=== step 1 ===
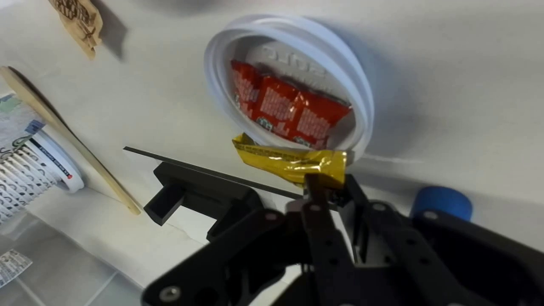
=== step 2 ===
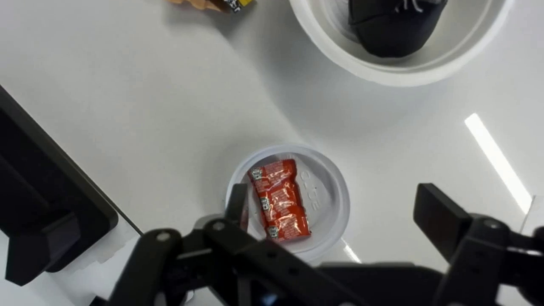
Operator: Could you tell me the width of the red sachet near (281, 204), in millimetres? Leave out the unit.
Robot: 32
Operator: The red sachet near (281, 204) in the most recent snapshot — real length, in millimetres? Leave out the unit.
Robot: 60
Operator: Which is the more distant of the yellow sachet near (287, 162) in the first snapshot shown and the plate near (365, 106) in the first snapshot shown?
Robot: yellow sachet
